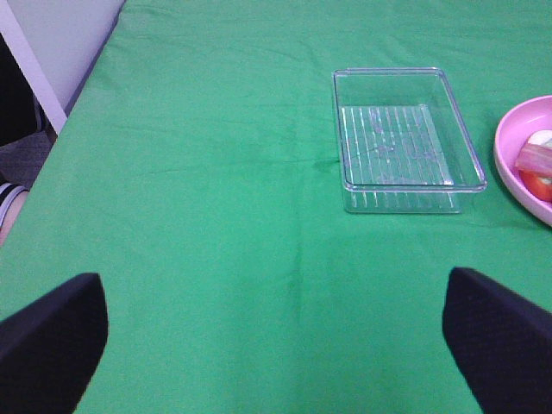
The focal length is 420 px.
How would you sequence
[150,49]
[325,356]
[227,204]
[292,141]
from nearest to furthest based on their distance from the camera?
[325,356] < [227,204] < [292,141] < [150,49]

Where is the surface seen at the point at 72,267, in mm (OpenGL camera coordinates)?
(-190, -75, -405)

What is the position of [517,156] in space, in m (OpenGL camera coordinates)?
(0.260, 0.034, -0.459)

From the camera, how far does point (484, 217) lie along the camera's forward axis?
1.428 feet

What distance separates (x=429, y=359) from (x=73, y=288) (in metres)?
0.319

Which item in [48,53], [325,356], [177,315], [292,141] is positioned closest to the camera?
[325,356]

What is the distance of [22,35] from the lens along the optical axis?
0.497 metres

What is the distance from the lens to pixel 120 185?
0.470 metres

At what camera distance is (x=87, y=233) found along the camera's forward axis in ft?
1.411

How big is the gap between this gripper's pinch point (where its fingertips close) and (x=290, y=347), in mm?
255

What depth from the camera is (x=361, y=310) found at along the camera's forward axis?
374 millimetres

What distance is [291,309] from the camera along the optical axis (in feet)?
1.232

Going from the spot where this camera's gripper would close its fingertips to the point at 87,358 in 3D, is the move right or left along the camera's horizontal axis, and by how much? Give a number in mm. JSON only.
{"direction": "left", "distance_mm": 47}

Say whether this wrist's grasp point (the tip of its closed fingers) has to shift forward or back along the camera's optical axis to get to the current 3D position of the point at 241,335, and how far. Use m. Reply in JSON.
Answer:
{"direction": "forward", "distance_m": 0.241}

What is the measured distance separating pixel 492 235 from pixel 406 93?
0.210 meters

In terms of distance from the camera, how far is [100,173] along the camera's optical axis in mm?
481

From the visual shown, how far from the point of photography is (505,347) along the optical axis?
0.094m

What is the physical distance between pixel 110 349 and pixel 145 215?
137 millimetres

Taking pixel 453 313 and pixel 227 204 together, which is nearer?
pixel 453 313

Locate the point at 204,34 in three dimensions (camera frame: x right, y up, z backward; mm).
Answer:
(-108, 238, -665)

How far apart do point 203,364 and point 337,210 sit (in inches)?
7.75

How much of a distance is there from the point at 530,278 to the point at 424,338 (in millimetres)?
120

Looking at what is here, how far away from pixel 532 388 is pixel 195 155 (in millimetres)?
444

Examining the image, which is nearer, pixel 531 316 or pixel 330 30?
pixel 531 316

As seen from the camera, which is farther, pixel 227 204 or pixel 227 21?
pixel 227 21

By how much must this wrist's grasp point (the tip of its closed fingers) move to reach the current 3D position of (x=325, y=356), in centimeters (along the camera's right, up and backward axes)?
(4.2, -10.6, -22.9)

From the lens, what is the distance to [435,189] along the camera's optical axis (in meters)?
0.408
